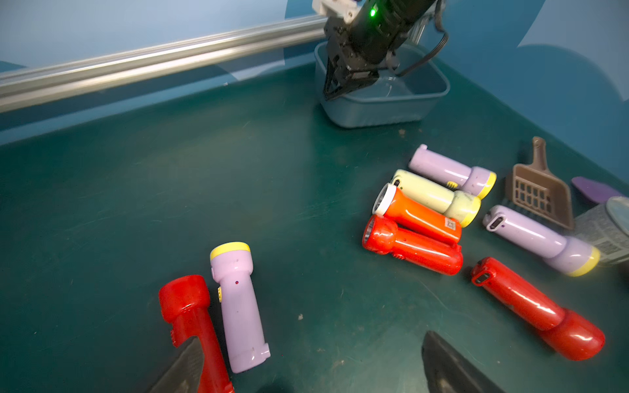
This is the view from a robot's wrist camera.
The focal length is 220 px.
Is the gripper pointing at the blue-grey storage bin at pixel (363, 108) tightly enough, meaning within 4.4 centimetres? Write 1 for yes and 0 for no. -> 0
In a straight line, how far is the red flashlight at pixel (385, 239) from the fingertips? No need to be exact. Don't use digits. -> Twenty centimetres
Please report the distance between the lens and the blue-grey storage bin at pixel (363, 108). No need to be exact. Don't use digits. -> Thirty-six centimetres
